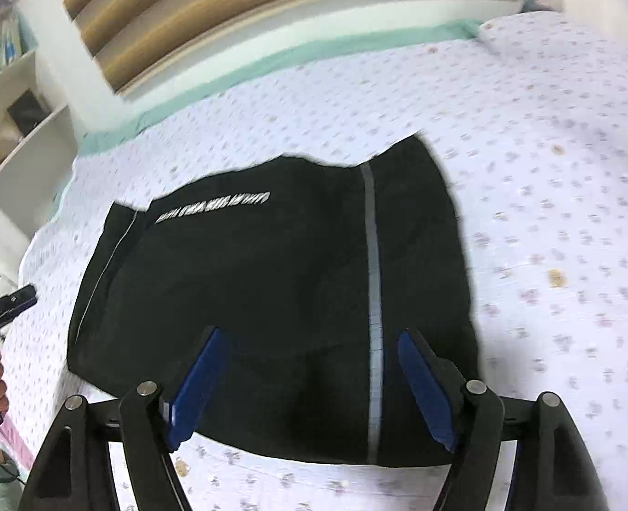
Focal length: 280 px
point [343, 492] range from camera (metres)	0.138
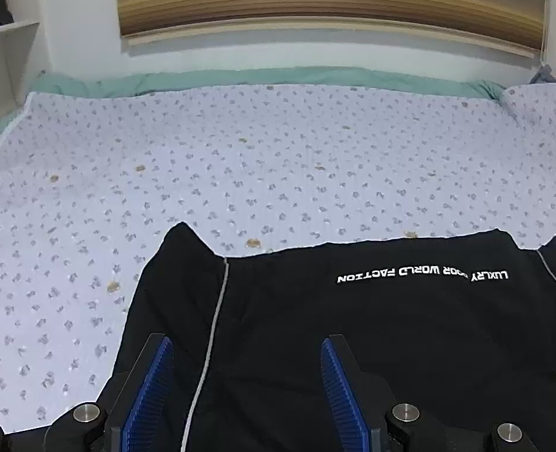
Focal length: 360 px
point [367, 431] range from camera (metres)	0.072
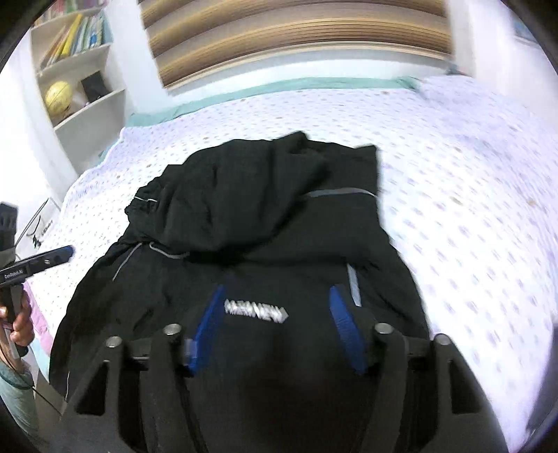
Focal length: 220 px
point [394, 103] range from camera (metres)	0.560
